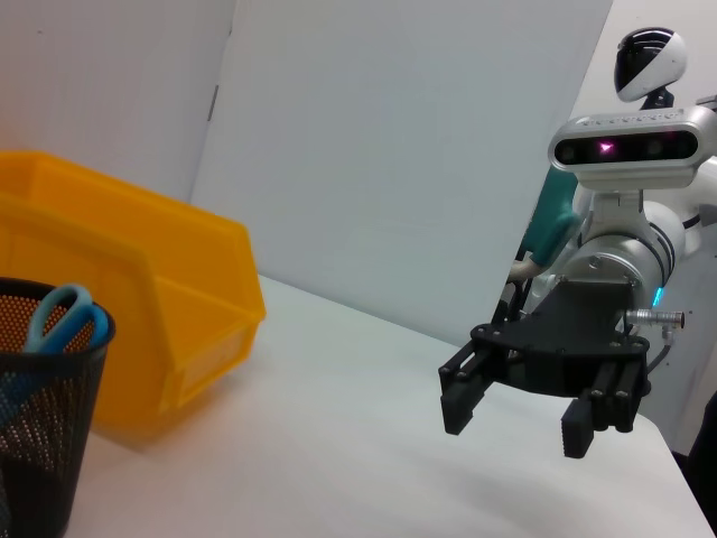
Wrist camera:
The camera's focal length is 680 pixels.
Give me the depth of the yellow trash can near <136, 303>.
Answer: That's 39.4 centimeters.
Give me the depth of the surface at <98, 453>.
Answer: That's 39.5 centimeters.
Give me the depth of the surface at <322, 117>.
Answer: That's 80.4 centimeters.
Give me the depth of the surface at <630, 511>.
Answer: That's 53.1 centimeters.
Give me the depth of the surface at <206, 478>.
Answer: That's 40.3 centimeters.
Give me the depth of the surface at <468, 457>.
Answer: That's 53.4 centimeters.
